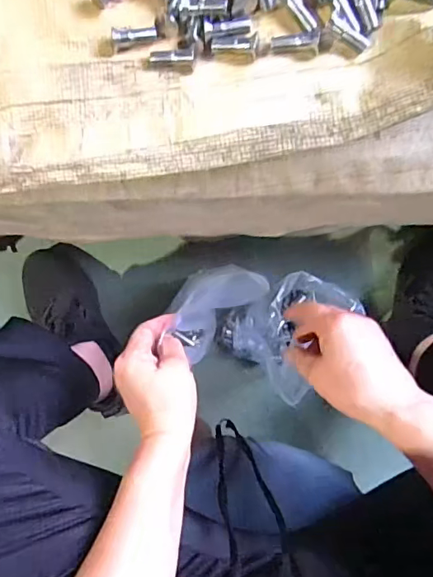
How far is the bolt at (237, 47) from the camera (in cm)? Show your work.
Edges: (210, 51), (258, 44)
True span ~ 3.7 cm
Apparent span = sqrt((258 - 210)**2 + (51 - 44)**2) = 49 px
Focal length ~ 490 px
Distance from the camera = focal length * true span / apparent span = 490 * 3.7 / 49 = 37.0 cm
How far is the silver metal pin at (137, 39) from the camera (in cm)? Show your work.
Edges: (110, 39), (158, 37)
True span ~ 3.7 cm
Apparent span = sqrt((158 - 110)**2 + (39 - 37)**2) = 48 px
Distance from the camera = focal length * true span / apparent span = 490 * 3.7 / 48 = 37.8 cm
